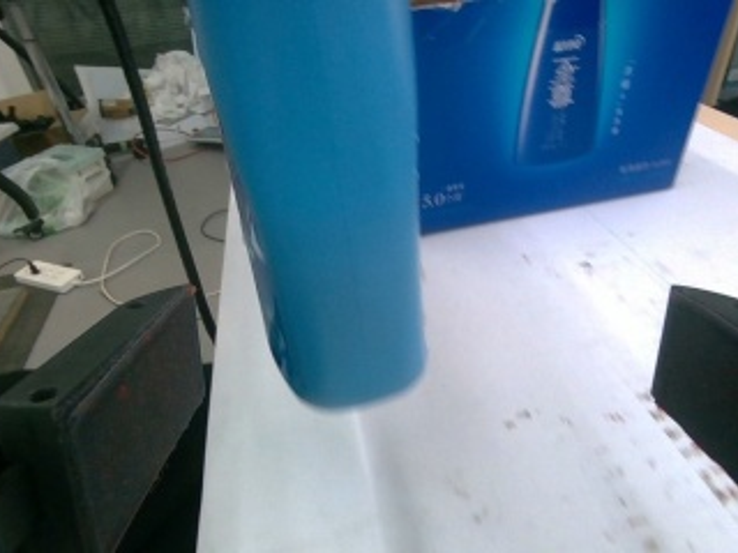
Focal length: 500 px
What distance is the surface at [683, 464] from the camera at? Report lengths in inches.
9.4 inches
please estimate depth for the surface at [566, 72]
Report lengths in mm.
350 millimeters
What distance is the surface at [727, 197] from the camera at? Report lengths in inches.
16.5 inches
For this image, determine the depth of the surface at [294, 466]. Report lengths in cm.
27.1 centimeters
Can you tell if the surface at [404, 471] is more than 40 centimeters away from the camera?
No
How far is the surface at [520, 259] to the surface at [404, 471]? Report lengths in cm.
19.9 centimeters
